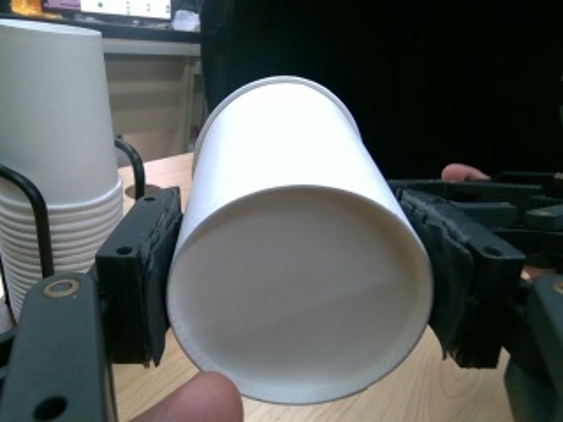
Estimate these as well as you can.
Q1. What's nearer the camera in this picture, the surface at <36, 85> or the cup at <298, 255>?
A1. cup at <298, 255>

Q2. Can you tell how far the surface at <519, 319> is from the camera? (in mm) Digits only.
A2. 72

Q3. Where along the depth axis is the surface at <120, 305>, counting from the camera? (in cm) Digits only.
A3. 7.2

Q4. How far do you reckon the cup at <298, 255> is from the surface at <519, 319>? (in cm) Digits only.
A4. 4.1

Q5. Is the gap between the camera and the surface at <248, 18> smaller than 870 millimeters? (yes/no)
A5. No.

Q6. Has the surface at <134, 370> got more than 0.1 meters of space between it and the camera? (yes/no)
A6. Yes.

